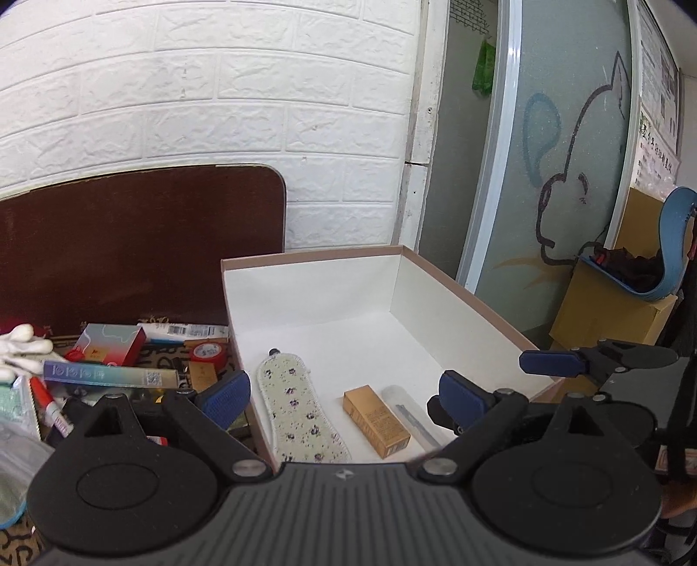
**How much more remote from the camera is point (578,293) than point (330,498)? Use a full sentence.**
The depth of point (578,293) exceeds that of point (330,498) by 72.4 cm.

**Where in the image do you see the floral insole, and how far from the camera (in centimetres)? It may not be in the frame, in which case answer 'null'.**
(301,409), 32.0 cm

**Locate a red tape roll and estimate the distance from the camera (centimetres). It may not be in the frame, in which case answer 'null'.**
(208,353), 36.7 cm

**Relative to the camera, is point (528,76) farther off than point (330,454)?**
Yep

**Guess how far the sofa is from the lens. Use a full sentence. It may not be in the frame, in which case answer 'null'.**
null

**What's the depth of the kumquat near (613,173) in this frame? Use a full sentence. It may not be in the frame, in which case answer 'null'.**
null

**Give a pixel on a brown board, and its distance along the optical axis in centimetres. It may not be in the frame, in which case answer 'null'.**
(131,244), 35.1 cm

